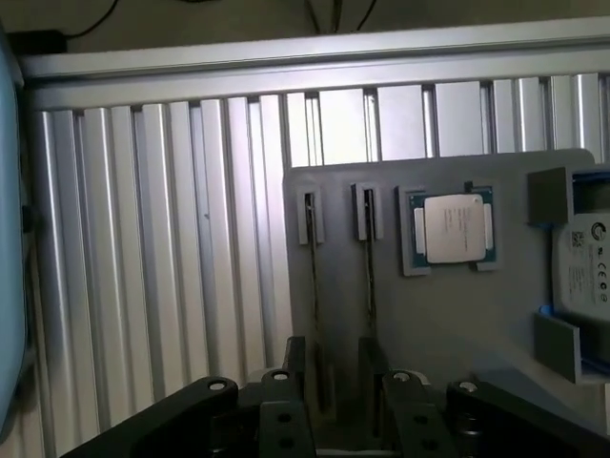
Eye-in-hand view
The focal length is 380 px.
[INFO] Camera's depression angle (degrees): 89
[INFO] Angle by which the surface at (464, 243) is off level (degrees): 1
